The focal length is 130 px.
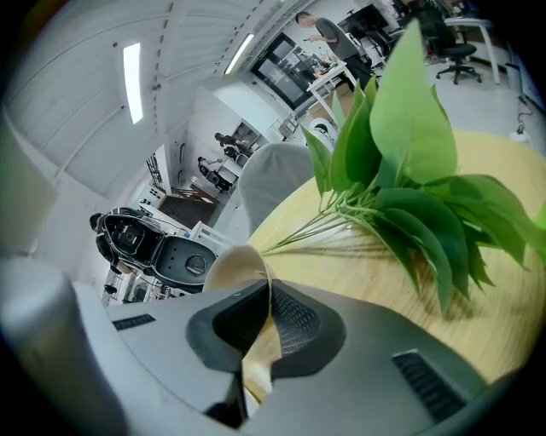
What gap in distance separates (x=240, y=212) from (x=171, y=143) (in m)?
3.470

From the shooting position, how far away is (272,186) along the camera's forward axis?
1.673ft

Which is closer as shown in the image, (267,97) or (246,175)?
(246,175)

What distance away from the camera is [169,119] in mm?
2321

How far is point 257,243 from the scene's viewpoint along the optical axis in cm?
25.5

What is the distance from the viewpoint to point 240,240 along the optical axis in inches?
85.47

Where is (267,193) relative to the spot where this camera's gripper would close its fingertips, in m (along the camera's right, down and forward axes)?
(-0.006, -0.146, 0.412)

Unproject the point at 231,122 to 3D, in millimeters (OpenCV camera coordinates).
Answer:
(-1064, -2585, 2978)

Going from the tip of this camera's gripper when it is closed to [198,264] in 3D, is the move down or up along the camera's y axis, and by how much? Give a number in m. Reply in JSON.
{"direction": "down", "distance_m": 0.309}

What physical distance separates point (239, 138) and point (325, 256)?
4.110m

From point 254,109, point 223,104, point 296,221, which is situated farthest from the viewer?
point 254,109

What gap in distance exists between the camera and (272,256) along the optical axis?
199 mm

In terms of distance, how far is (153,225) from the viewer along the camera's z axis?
760 mm

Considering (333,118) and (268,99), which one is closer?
(333,118)

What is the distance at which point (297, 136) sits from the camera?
118.79 inches

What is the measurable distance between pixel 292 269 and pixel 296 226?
2.65 inches

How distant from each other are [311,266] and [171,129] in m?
4.536

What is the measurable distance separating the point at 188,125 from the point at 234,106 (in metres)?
1.899

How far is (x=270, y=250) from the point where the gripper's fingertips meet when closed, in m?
0.104

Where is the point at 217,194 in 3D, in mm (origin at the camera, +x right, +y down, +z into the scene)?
(-2216, -913, 5070)

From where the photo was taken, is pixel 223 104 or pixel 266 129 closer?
pixel 223 104

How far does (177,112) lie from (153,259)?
389.6cm

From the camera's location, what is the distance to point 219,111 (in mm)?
2748

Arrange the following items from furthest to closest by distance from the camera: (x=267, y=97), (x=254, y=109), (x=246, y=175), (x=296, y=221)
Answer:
(x=267, y=97), (x=254, y=109), (x=246, y=175), (x=296, y=221)

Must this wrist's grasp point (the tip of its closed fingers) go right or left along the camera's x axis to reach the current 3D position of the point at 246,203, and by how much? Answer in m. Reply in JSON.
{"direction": "left", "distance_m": 0.093}

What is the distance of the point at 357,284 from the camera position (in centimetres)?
9.6

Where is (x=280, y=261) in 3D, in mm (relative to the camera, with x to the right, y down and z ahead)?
(14, 66, 181)
